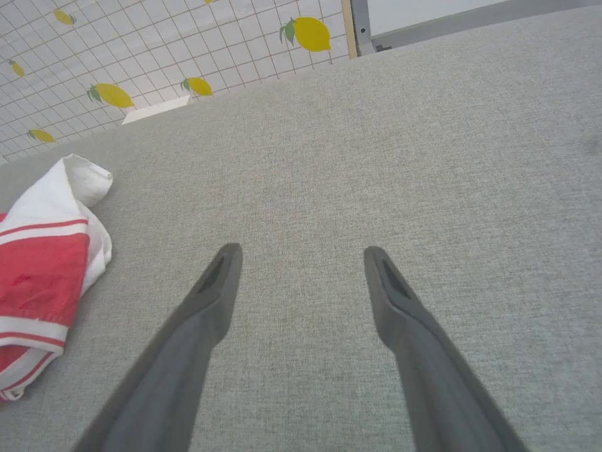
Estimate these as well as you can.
point column 537, row 212/point column 174, row 236 farther from lens: point column 174, row 236
point column 392, row 280/point column 38, row 425 farther from lens: point column 38, row 425
point column 7, row 418/point column 310, row 41 farther from lens: point column 310, row 41
point column 122, row 228 depth from viewpoint (inches): 10
